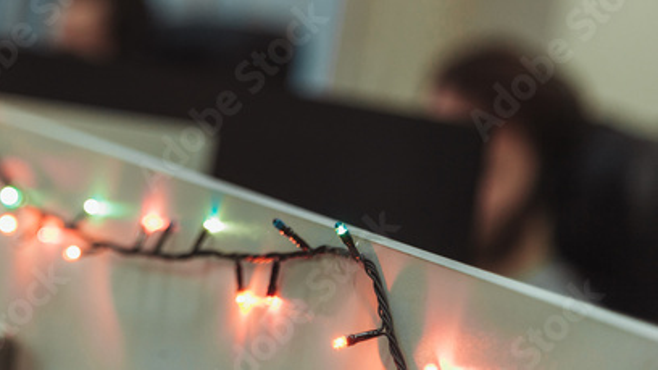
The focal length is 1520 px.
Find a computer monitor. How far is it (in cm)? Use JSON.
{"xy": [358, 167], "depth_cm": 269.4}
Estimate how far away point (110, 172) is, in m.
2.347
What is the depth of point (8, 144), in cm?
243.3
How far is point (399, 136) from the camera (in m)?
2.697
